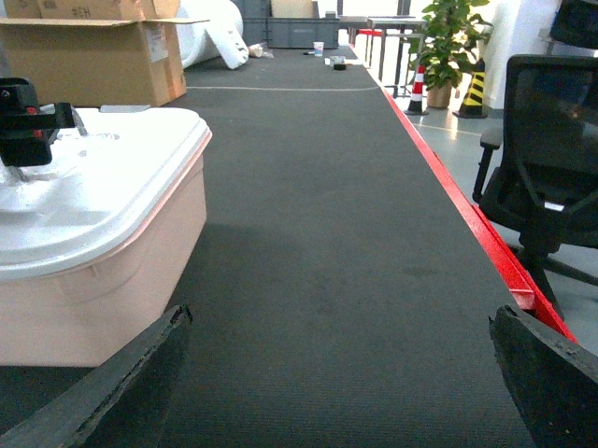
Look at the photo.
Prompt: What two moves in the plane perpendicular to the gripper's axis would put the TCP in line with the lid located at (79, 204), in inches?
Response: 7.0 inches left, 2.0 inches down

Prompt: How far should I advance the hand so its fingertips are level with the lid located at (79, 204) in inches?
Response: approximately 6.7 inches

